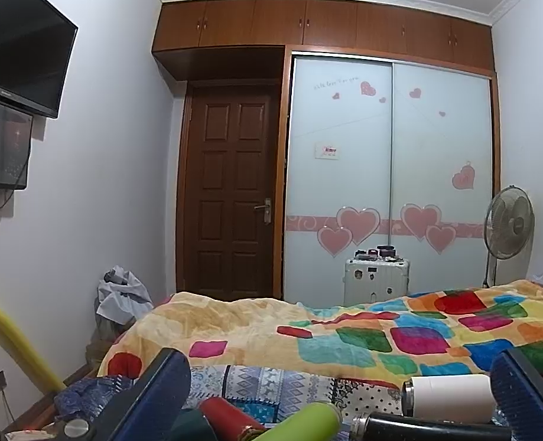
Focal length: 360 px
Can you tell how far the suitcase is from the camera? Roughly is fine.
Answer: Approximately 6 ft.
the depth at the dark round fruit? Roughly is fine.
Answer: I'd need a view that shows the dark round fruit, and this one doesn't.
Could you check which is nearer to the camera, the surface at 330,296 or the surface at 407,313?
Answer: The surface at 407,313.
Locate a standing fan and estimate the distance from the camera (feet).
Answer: 510,225, 6 ft
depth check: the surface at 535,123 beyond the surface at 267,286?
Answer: No.
